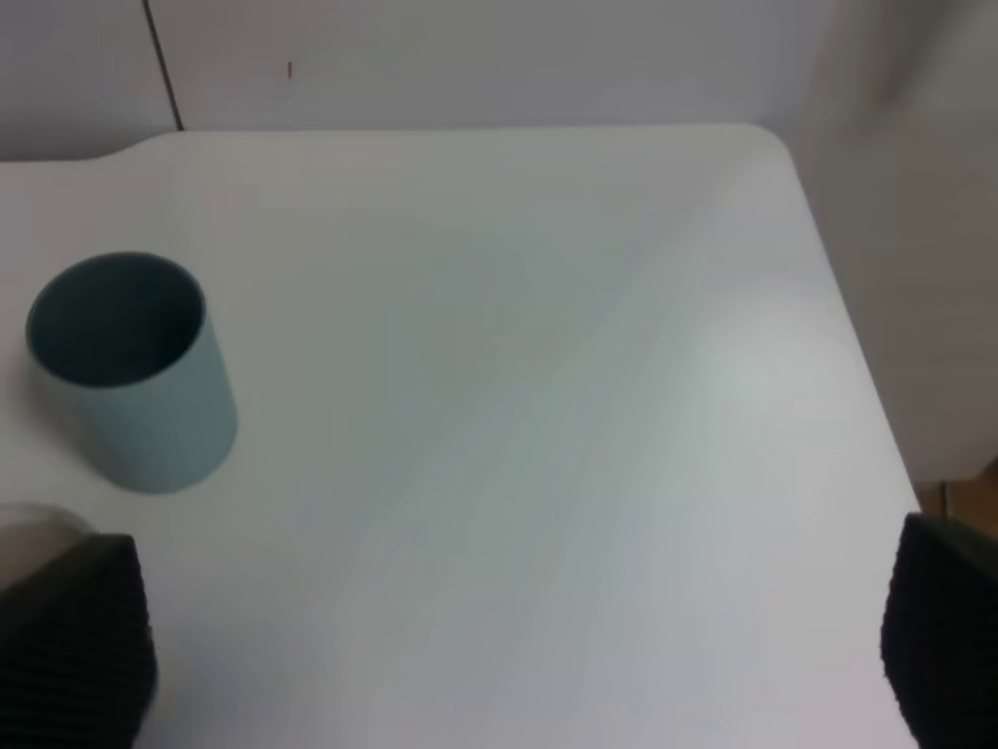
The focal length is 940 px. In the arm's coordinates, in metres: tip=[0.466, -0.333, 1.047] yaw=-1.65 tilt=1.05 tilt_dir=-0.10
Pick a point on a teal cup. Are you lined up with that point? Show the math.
Teal cup: at (122, 347)
Spot straight below the gripper: below the picture
Error right in the picture ≈ -0.164 m
Error up in the picture ≈ 0.225 m
Picture right, in the arm's axes = (cos(yaw), sin(yaw)) = (cos(-1.65), sin(-1.65)) = (-0.079, -0.997)
Picture up, in the arm's axes = (-sin(yaw), cos(yaw)) = (0.997, -0.079)
Move = error right · picture right + error up · picture up = -0.164 · (-0.079, -0.997) + 0.225 · (0.997, -0.079) = (0.237, 0.146) m
New position = tip + move = (0.466, -0.333) + (0.237, 0.146) = (0.703, -0.187) m
Distance to move = √(0.237² + 0.146²) = 0.278 m
Lined up (within 0.02 m)? 0.278 ≥ 0.02, so no
